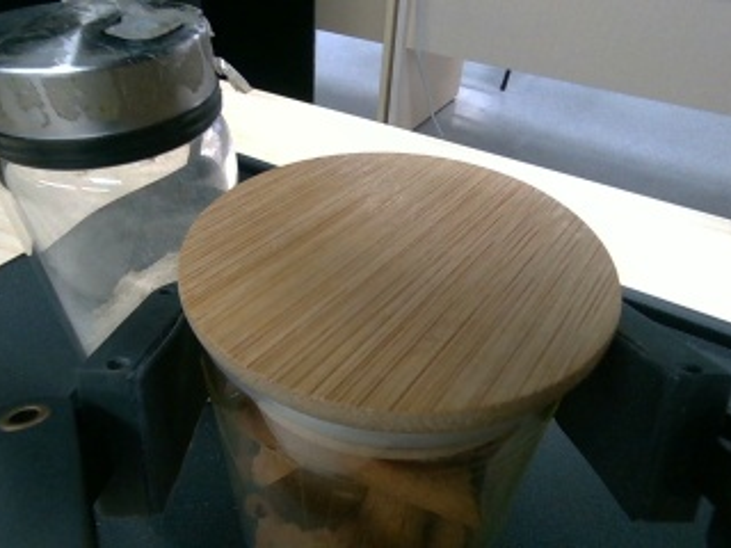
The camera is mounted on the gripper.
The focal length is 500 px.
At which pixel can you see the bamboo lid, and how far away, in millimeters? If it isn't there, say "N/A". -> (398, 293), 70 mm
